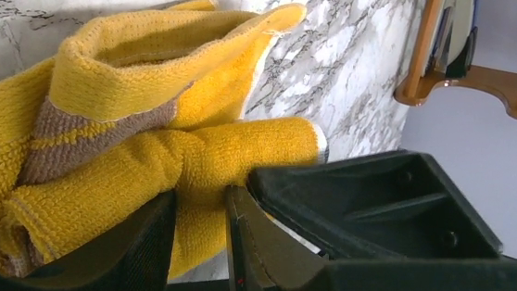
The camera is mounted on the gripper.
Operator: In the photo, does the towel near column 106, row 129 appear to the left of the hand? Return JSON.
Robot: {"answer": true}
